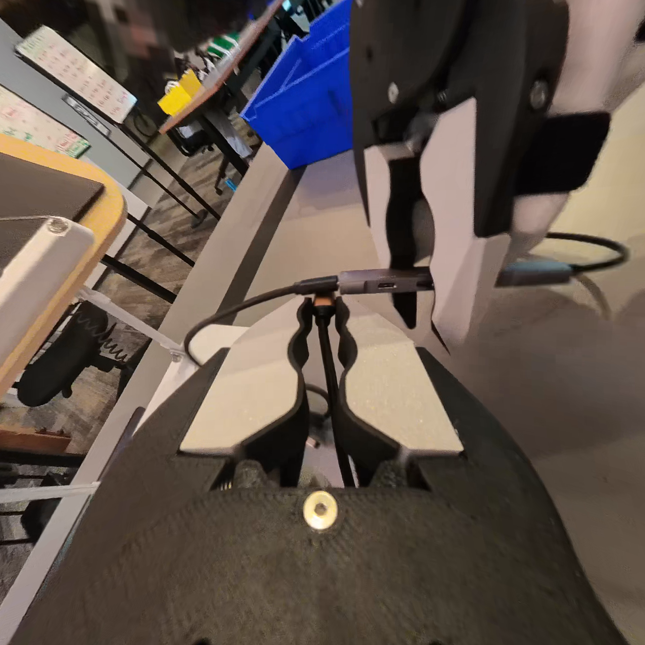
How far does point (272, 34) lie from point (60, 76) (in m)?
1.780

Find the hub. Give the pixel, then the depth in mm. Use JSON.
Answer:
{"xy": [380, 283], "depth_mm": 134}

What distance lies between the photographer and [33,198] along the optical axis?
0.200m

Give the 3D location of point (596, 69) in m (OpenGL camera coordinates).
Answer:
(0.079, 0.073, -0.078)

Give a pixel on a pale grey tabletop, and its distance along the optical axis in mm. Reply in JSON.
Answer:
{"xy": [523, 401], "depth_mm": 154}

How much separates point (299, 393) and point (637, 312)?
19.1cm

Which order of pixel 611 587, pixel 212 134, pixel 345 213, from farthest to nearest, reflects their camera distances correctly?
pixel 212 134, pixel 345 213, pixel 611 587

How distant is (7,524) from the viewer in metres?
1.898

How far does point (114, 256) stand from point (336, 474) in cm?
485.6

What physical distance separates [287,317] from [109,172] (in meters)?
6.264

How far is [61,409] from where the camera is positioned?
2.355 m

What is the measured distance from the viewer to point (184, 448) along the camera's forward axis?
6.3 centimetres

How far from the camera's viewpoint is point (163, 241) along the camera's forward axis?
135.0 cm

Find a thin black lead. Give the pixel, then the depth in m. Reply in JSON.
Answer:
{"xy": [226, 314], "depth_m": 0.190}

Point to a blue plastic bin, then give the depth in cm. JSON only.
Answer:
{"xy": [307, 104], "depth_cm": 34.2}

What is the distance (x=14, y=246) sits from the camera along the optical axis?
7.23 inches

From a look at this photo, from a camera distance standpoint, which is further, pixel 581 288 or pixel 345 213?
pixel 345 213

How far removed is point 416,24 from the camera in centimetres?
8.6

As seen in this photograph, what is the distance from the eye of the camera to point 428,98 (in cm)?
9.5

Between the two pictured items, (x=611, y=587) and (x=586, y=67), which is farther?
(x=611, y=587)

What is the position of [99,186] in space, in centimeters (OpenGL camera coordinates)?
(-17.8, 10.9, -21.7)
